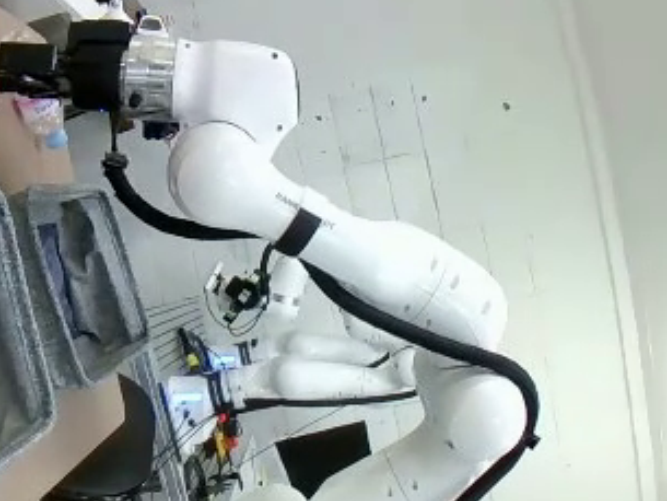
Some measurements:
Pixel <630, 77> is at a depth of 10.0 ft.
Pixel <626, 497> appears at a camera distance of 11.6 ft.
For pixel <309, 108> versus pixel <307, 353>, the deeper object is pixel <309, 108>.
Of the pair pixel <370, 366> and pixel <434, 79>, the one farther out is pixel <434, 79>.
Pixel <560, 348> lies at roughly 11.7 ft from the camera.
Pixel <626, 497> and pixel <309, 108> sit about 7.8 ft from each other.
